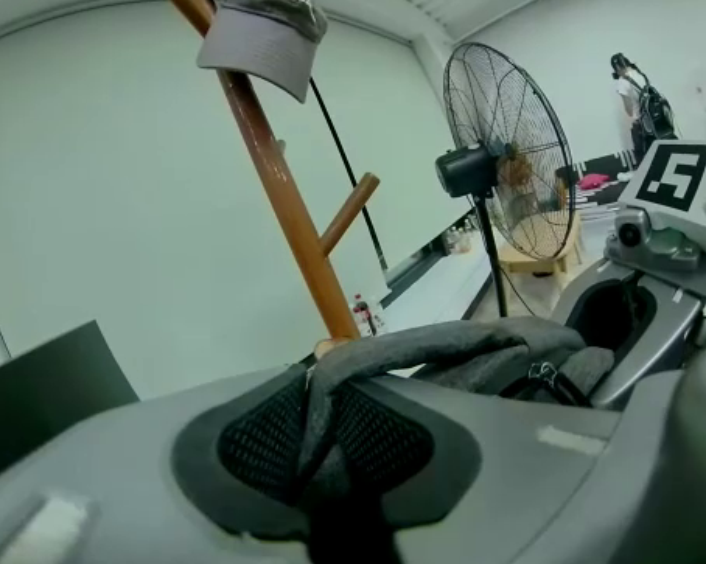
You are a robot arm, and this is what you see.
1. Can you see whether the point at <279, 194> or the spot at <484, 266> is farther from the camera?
The spot at <484, 266> is further away.
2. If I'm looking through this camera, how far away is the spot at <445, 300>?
Close to 1475 mm.
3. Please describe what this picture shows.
The picture shows a tilted indoor view over a grey robotic device with black fingers, with a cap hanging on a wooden stand, a large black fan, and a person in the background.
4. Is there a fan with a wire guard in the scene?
Yes, there is.
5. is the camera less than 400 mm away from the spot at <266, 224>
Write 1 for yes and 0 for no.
0
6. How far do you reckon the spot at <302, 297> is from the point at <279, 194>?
They're about 848 mm apart.
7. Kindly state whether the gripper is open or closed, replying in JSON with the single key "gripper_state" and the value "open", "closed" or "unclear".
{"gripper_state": "unclear"}
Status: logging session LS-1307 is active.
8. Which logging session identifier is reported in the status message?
The reported logging session identifier is LS-1307.
